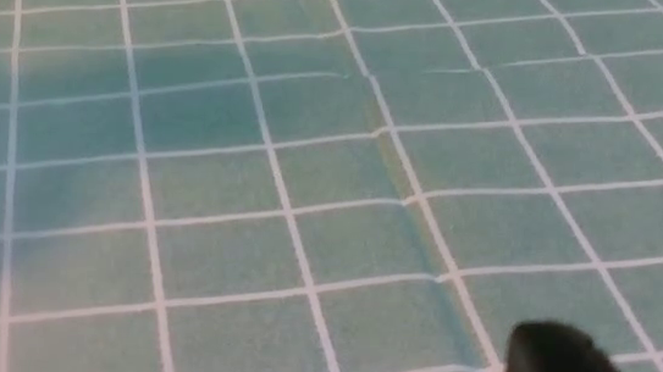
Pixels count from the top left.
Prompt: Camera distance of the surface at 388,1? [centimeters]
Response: 49.5 cm

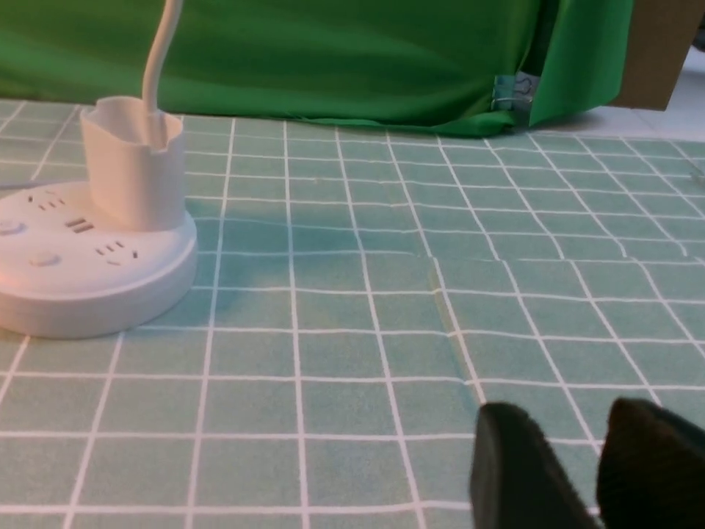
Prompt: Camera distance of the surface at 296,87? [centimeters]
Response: 60.7 cm

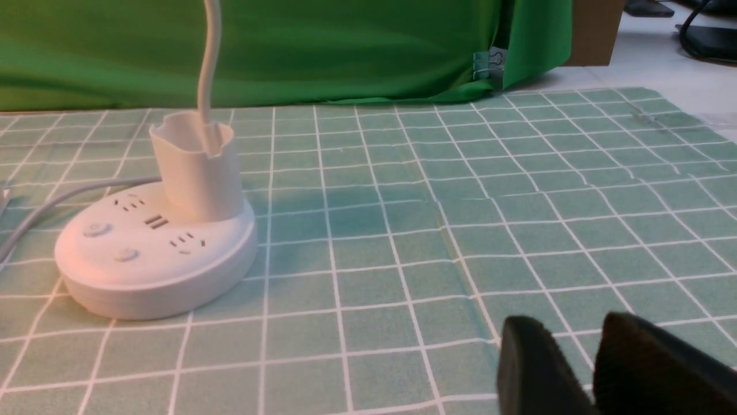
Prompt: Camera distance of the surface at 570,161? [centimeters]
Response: 50.5 cm

